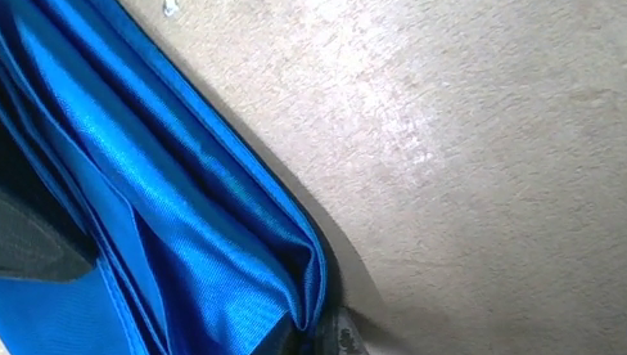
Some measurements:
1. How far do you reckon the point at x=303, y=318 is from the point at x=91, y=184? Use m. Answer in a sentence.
Going straight from the point at x=303, y=318 to the point at x=91, y=184 covers 0.081 m.
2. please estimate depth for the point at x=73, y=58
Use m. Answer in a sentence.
By my estimate, the point at x=73, y=58 is 0.169 m from the camera.
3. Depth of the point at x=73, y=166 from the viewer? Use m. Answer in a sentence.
The camera depth at the point at x=73, y=166 is 0.178 m.
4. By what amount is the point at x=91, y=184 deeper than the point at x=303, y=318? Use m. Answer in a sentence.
Taking the point at x=303, y=318 as the reference, the point at x=91, y=184 is farther away by 0.030 m.
